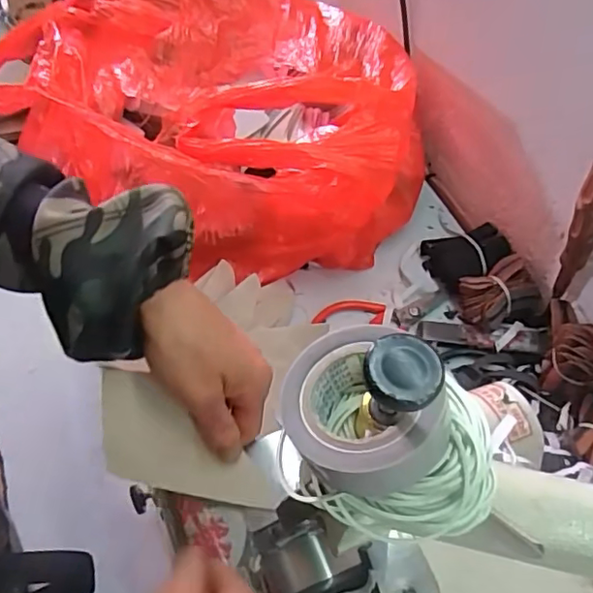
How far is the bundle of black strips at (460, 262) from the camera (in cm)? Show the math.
Endpoints: (429, 274), (498, 230)
True size ≈ 8.7 cm
Size in the image = √((498 − 429)² + (274 − 230)²) = 82 px
Focal length ≈ 570 px
Depth = focal length × true size ÷ size in the image = 570 × 8.7 ÷ 82 = 60.5 cm
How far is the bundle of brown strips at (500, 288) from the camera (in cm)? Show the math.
Endpoints: (460, 319), (536, 283)
True size ≈ 8.5 cm
Size in the image = √((536 − 460)² + (319 − 283)²) = 84 px
Depth = focal length × true size ÷ size in the image = 570 × 8.5 ÷ 84 = 57.7 cm
